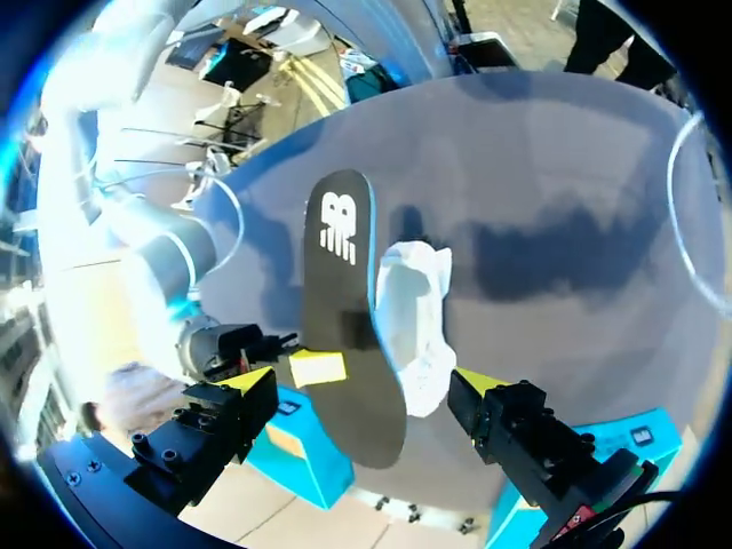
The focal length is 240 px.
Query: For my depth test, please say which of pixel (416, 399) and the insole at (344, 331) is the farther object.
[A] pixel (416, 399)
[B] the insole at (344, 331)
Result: [A] pixel (416, 399)
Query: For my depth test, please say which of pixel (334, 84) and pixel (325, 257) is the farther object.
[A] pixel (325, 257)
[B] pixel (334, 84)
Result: [B] pixel (334, 84)
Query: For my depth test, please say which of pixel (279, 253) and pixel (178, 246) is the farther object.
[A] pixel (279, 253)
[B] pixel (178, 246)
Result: [A] pixel (279, 253)
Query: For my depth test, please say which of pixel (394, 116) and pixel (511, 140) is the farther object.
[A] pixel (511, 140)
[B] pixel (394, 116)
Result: [B] pixel (394, 116)
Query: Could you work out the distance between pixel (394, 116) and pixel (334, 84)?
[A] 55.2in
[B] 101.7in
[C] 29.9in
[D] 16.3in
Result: [A] 55.2in
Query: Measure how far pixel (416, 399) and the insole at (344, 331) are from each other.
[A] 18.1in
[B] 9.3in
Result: [B] 9.3in
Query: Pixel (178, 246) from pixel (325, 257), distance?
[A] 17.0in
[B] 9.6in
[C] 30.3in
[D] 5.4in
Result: [B] 9.6in
